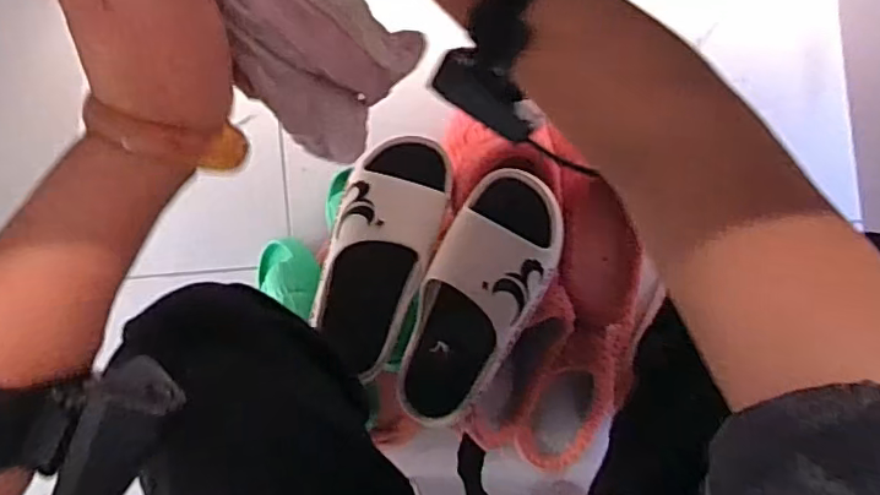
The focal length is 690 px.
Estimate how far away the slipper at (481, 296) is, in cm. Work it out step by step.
Edge pixels: (542, 181), (408, 414)
True size across the view ~ 25.4 cm
Size in pixels = sqrt((542 - 408)**2 + (414 - 181)**2) = 269 px
Distance from the camera = focal length * true size / size in pixels = 690 * 25.4 / 269 = 65.2 cm
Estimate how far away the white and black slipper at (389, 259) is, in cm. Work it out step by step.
Edge pixels: (429, 138), (351, 372)
True size across the view ~ 24.5 cm
Size in pixels = sqrt((429 - 351)**2 + (372 - 138)**2) = 247 px
Distance from the camera = focal length * true size / size in pixels = 690 * 24.5 / 247 = 68.4 cm
